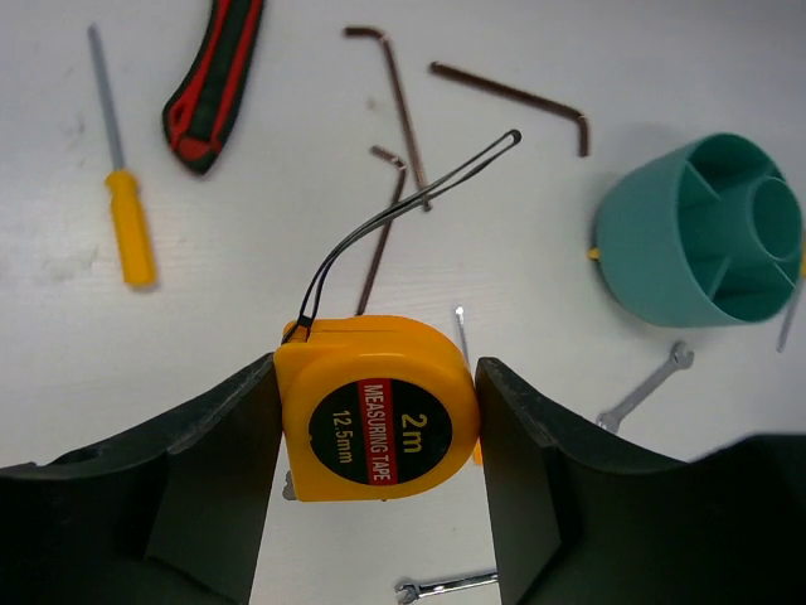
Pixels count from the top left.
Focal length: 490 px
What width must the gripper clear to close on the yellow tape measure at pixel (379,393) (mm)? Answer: About 51 mm across.
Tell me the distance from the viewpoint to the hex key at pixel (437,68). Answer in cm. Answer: Estimated at 38.4 cm.
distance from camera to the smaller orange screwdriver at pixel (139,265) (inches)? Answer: I'd estimate 11.0 in.
